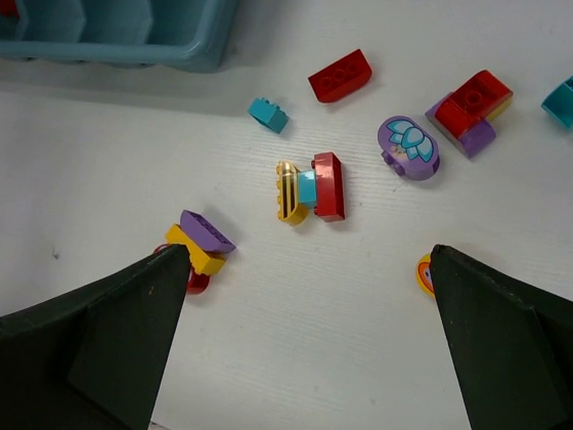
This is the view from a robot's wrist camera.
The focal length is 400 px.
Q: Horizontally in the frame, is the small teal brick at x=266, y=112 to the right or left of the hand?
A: Left
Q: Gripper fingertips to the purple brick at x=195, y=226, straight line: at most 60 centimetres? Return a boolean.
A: True
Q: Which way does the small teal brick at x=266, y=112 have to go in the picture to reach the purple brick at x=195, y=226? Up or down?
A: Down
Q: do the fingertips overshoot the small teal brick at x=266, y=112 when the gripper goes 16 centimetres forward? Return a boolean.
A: False
